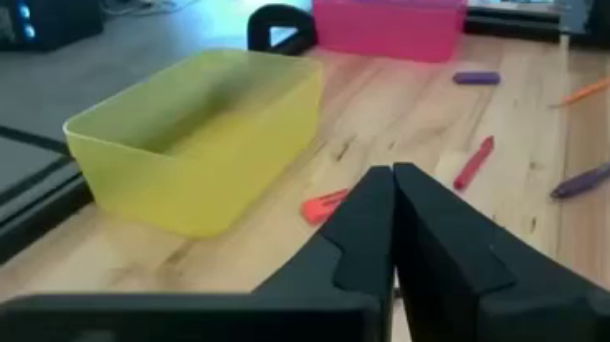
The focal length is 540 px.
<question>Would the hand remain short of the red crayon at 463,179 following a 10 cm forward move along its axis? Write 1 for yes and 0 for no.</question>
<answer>1</answer>
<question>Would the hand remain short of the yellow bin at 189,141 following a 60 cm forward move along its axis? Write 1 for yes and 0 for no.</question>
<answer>0</answer>
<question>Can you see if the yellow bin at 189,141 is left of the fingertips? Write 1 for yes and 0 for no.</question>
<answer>1</answer>
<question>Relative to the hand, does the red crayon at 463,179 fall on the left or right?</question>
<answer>right</answer>
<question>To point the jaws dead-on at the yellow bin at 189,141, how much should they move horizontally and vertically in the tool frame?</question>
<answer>left by 14.5 cm; down by 14.6 cm</answer>
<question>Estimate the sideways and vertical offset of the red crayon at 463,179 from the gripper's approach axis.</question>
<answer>right by 8.5 cm; down by 14.8 cm</answer>
